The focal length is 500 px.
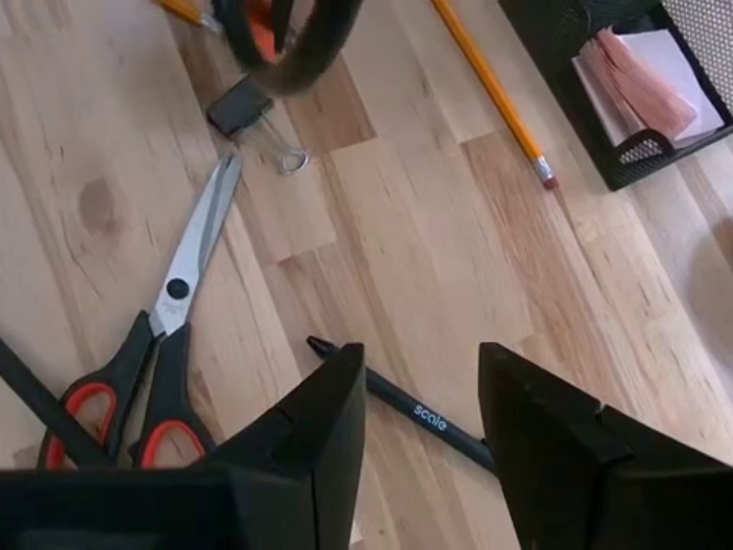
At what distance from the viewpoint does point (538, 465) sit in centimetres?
7.4

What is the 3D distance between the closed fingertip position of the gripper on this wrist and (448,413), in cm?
16.0

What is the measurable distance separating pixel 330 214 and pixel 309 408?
0.205 metres

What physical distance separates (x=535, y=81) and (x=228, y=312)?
23.1 cm

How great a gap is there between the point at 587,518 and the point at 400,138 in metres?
0.250

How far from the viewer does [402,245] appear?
0.272 m

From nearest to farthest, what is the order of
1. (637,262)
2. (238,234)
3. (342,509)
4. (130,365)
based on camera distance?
1. (342,509)
2. (130,365)
3. (238,234)
4. (637,262)

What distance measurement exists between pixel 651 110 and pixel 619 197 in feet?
0.170

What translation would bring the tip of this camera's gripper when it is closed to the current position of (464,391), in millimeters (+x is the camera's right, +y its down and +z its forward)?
(38, 43, 151)

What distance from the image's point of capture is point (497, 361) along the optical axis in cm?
9.3

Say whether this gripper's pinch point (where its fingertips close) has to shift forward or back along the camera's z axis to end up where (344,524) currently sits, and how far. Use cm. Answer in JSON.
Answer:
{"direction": "back", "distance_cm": 3.2}

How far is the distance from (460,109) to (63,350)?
24.8cm

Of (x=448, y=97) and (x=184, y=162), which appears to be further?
(x=448, y=97)

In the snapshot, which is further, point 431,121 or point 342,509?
point 431,121

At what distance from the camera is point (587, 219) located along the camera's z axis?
29.1 centimetres

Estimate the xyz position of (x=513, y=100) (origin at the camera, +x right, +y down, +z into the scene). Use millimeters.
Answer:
(91, -108, 301)

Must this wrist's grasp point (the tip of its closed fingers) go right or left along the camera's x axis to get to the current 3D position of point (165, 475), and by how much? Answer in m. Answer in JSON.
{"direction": "left", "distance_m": 0.028}

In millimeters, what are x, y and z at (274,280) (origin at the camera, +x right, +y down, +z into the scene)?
(-48, 3, 259)

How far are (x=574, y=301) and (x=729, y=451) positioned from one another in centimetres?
12.3

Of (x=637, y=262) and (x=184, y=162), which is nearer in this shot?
(x=184, y=162)

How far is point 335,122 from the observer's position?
11.10 inches

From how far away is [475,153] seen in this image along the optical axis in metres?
0.290

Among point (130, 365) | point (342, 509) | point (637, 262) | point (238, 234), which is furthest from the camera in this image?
point (637, 262)

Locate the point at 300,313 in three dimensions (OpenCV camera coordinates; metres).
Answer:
(-0.034, 0.020, 0.257)

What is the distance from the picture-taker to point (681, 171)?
30.8cm

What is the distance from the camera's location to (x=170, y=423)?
234 mm

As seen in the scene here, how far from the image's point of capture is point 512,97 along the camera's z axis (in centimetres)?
30.2
